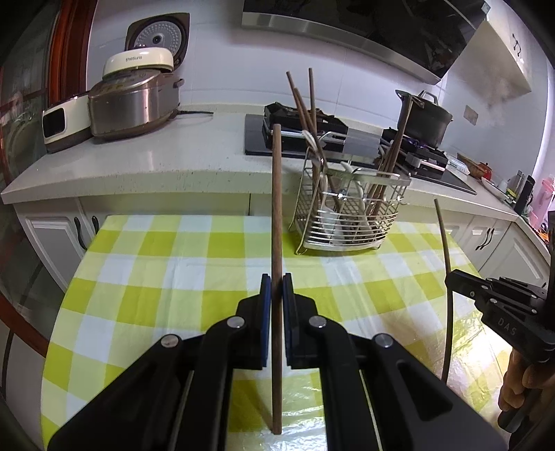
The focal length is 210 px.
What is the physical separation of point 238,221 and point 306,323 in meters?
0.31

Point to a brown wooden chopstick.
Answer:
(276, 207)

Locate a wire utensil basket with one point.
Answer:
[347,215]

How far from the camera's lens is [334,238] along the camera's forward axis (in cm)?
31.4

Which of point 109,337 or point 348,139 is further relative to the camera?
point 348,139

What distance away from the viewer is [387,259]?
34.5 cm

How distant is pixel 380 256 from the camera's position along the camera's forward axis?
34.9 cm

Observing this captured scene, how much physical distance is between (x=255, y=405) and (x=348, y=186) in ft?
0.86

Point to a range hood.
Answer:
(347, 27)

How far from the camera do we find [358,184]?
0.25 metres

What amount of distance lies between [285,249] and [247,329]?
262 millimetres

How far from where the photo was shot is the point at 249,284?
0.27 metres

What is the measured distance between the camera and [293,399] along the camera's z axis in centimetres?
16.2

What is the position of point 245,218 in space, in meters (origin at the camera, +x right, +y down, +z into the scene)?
(-0.057, -0.019, 0.384)

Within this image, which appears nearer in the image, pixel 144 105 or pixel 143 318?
pixel 143 318

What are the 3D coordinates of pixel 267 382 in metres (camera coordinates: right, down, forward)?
(-0.009, 0.155, 0.175)

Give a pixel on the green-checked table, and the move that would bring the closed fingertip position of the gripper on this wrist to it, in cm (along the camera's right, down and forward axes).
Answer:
(156, 277), offset (-16.4, 3.2, 12.4)

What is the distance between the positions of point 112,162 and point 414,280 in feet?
2.00

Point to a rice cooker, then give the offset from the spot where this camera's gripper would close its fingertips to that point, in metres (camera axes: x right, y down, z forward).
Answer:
[133, 101], offset (-0.356, -0.352, 0.243)

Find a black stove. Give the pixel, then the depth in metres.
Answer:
[295,135], 0.499 metres

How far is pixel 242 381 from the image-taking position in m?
0.17

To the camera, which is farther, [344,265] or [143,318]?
[344,265]

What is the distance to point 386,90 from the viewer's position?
0.75 meters
